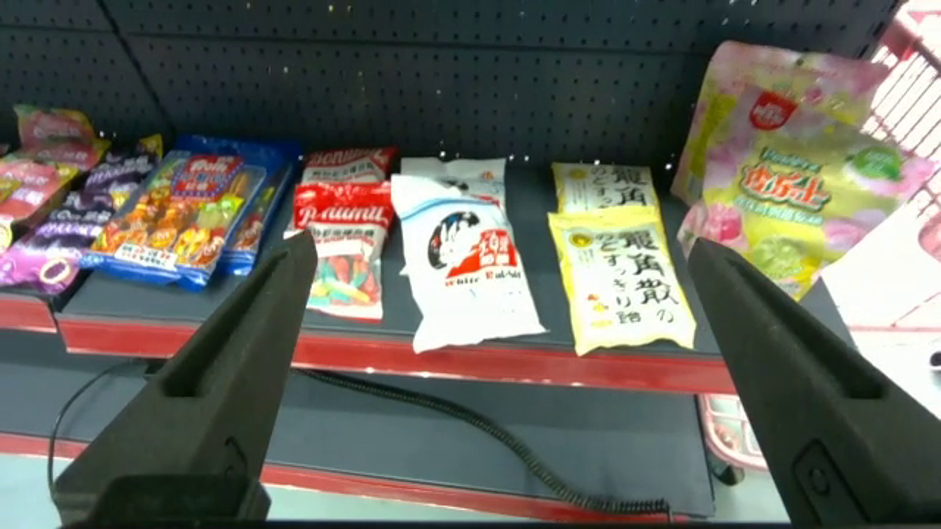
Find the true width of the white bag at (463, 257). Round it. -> 5 inches
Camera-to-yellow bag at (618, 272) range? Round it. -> 21 inches
